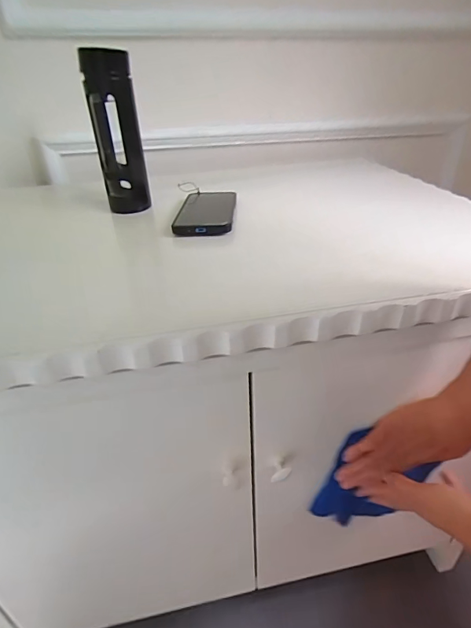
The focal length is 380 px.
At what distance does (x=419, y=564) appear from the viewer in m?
0.753

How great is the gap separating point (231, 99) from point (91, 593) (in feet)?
3.369

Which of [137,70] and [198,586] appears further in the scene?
[137,70]

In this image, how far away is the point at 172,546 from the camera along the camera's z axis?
0.532 metres

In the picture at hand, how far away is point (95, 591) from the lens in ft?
1.798

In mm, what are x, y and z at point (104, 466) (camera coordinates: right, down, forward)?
(-150, 175, 441)

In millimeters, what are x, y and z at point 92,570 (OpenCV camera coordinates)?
(-195, 350, 524)

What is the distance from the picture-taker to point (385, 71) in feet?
2.765

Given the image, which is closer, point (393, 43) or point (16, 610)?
point (16, 610)

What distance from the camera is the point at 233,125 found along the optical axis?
2.681 ft

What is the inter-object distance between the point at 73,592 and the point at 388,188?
0.792 m

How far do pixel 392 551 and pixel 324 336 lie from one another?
1.740ft

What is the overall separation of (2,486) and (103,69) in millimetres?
513

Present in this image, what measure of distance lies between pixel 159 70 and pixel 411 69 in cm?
54.9

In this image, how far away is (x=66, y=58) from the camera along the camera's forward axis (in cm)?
69.0

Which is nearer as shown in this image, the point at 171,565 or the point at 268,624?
the point at 171,565

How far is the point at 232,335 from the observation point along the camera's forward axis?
33.0 centimetres

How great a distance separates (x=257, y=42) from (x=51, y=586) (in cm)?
98.9

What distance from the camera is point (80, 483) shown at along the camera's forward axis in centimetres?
44.7

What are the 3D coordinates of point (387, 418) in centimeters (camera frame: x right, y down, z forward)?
(17.5, 12.1, 44.2)

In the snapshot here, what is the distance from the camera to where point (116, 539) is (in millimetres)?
506

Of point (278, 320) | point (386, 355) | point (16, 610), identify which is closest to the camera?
point (278, 320)

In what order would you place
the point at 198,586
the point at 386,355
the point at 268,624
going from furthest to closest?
1. the point at 268,624
2. the point at 198,586
3. the point at 386,355
